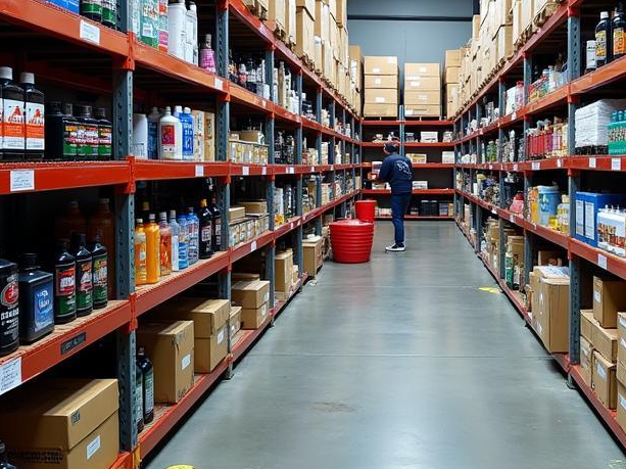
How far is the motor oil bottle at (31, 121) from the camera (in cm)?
205.1
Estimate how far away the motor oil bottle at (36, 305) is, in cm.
203.3
